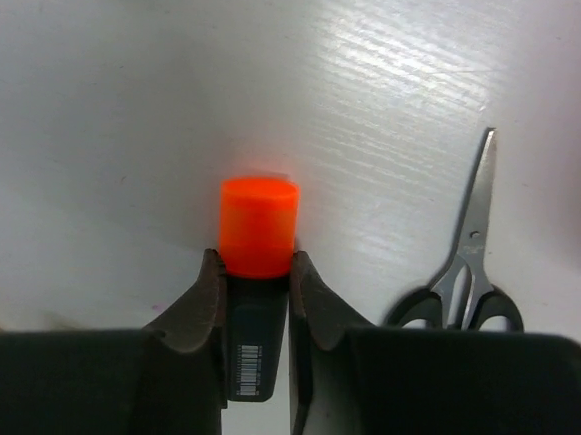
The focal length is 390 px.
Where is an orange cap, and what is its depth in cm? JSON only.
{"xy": [257, 205], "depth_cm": 12.4}
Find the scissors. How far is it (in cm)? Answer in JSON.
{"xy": [428, 302], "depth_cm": 15.7}
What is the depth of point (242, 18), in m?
0.115
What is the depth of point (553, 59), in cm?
12.0
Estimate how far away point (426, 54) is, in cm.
11.9
